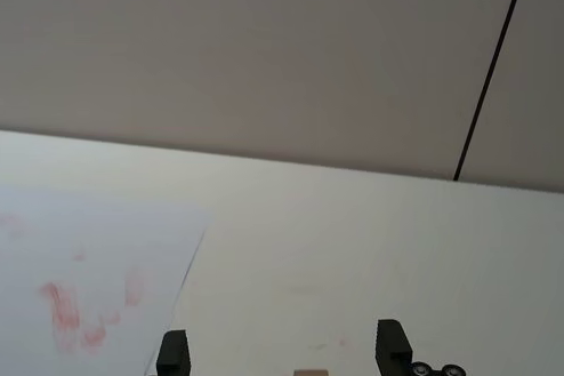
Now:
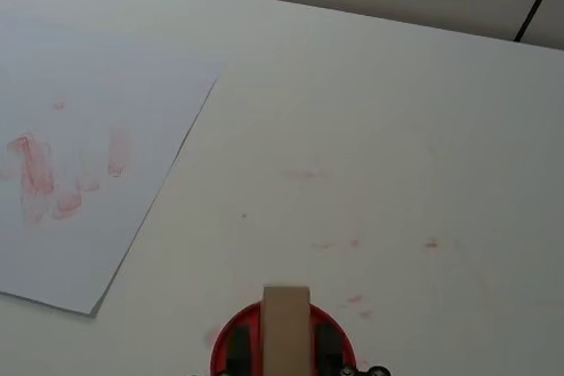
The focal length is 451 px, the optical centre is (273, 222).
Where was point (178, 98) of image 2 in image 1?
[180, 241]
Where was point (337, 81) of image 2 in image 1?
[307, 216]
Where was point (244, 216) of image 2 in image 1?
[245, 330]
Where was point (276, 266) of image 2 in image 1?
[277, 370]
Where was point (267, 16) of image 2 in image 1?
[245, 171]
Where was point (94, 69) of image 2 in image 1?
[108, 223]
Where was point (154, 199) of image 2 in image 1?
[168, 324]
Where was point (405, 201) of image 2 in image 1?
[377, 305]
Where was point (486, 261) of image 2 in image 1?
[452, 346]
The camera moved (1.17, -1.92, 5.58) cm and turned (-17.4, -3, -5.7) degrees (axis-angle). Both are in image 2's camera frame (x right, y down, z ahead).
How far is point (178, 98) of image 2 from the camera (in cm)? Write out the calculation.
Same point in image 1: (180, 241)
Lens distortion: small
Corrected for the turn = (180, 241) rotated by (17.4, 3, 5.7) degrees = (207, 93)
Disparity in x = 207 - 178 = 29 px
Pixels from centre = 207 - 273 = -66 px
Depth = (focal length * move right - pixels from centre * move ahead) / disparity = (451 * 1.17 - (-66) * 5.58) / 29 = (527.67 - (-368.28)) / 29 = 895.95 / 29 = 30.9 cm
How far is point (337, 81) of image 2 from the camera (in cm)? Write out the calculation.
Same point in image 1: (307, 216)
Lens distortion: small
Corrected for the turn = (307, 216) rotated by (17.4, 3, 5.7) degrees = (341, 79)
Disparity in x = 341 - 337 = 4 px, too small to triangulate
Depth ≈ 32.1 cm
